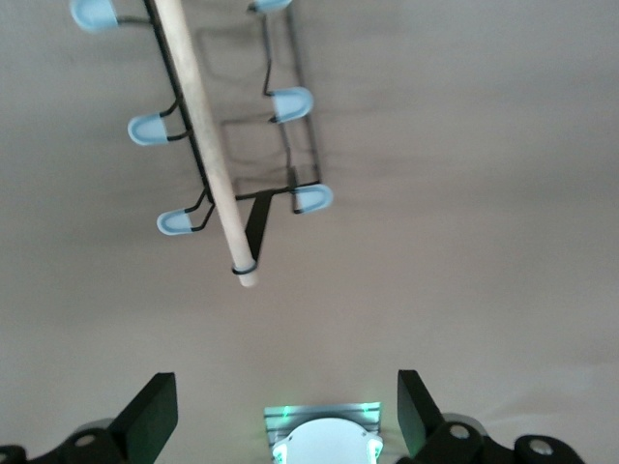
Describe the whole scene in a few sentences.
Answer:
A dark wire rack with light blue tips on its prongs sits against a plain greyish-beige surface, with a pale rod lying along it. Two black gripper fingers reach in from the bottom corners. Between them at the bottom edge is a rounded white shape with glowing teal-green areas around it.
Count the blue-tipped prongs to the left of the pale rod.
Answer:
There are three blue-tipped prongs to the left of the rod.
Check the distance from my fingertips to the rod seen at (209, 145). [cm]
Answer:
about 14.4 cm
